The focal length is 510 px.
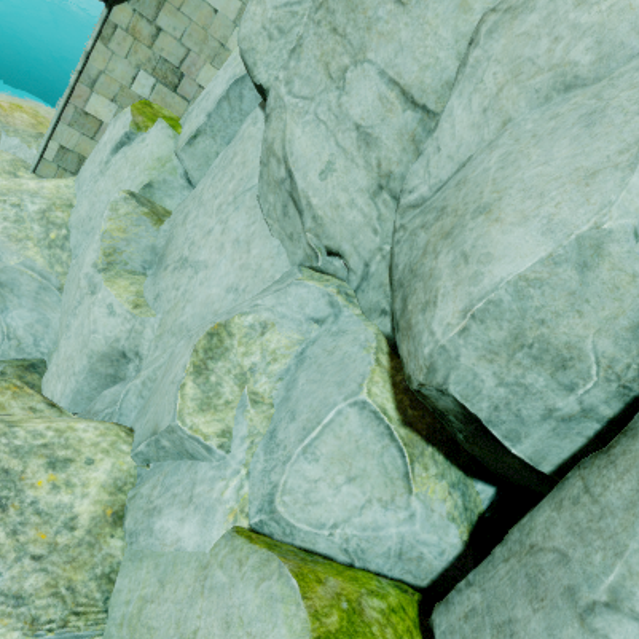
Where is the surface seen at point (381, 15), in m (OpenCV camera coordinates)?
(0.48, -2.18, 3.88)

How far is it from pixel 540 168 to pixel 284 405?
7.53ft

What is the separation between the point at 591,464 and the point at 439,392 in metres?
0.75

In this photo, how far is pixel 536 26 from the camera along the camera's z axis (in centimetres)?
285

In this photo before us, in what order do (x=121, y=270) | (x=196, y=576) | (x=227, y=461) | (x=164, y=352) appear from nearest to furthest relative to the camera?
(x=196, y=576) < (x=227, y=461) < (x=164, y=352) < (x=121, y=270)

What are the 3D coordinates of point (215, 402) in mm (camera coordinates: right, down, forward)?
(-722, 617, 3755)

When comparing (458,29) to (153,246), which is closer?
(458,29)

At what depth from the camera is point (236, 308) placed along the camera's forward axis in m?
4.47

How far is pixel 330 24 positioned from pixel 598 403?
356 centimetres

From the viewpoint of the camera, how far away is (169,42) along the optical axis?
9856 mm

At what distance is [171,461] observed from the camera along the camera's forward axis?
3.93 metres

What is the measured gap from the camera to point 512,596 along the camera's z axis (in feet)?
6.77

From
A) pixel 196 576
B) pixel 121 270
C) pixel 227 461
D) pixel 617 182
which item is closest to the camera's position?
pixel 617 182

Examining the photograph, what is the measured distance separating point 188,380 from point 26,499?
1.31m

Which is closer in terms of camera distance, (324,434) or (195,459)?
(324,434)

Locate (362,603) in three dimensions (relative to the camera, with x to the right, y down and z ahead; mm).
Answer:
(254, 1649, 2803)

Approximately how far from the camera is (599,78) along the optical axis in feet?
8.08

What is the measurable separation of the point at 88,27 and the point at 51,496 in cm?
3954

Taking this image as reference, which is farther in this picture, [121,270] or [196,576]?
[121,270]

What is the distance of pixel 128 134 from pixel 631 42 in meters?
7.59

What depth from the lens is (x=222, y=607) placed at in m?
2.93

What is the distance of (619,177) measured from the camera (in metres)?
1.92

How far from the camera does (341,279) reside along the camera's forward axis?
4.50 m
